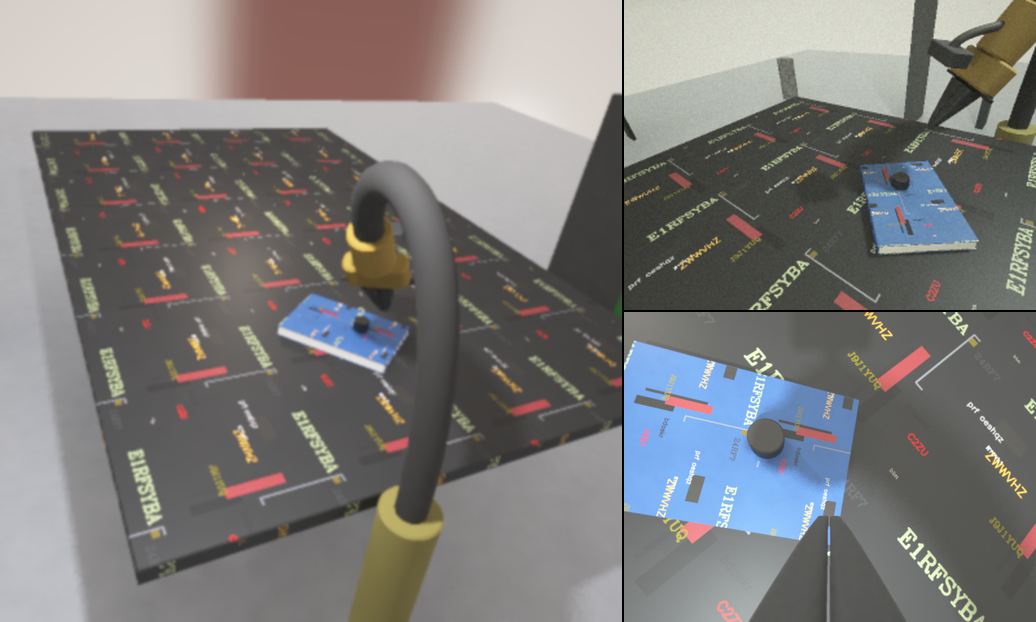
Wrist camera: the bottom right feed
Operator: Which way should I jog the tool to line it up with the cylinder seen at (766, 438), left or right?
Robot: Left
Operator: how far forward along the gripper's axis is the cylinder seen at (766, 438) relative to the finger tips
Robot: About 9.0 cm
